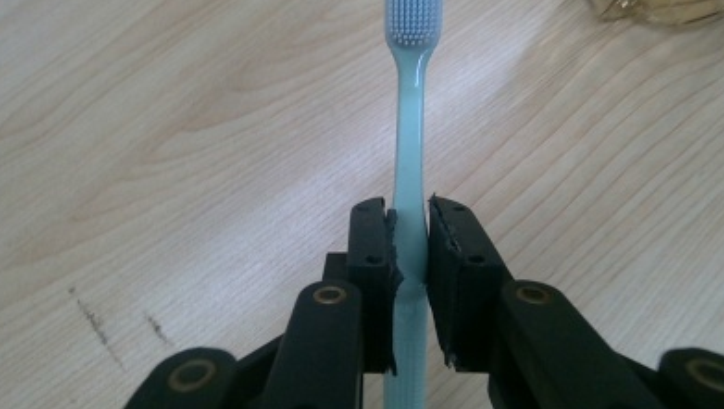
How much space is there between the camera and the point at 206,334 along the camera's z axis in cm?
17.4

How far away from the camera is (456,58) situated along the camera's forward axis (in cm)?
19.0

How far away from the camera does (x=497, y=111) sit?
0.186 m

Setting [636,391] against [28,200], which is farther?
[28,200]

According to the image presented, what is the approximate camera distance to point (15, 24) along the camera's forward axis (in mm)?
196

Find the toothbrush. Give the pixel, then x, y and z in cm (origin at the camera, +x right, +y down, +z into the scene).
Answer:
[410,126], at (1.1, -1.8, 9.4)

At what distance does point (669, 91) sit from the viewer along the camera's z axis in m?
0.186

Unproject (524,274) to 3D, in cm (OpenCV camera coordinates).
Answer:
(7.2, 3.1, 17.5)

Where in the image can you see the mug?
(669, 2)

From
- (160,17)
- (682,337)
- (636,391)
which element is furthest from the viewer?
(160,17)

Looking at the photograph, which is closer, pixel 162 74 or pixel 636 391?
pixel 636 391

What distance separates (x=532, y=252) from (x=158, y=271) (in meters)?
0.166

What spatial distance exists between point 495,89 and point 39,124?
21.4 centimetres

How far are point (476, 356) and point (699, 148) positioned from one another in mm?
176

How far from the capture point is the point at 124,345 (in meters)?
0.173

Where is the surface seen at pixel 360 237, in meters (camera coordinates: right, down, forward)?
(0.000, 0.007, 0.087)

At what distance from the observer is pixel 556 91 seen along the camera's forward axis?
18.7 cm

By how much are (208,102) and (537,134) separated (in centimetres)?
15.4

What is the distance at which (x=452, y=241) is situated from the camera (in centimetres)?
8.5
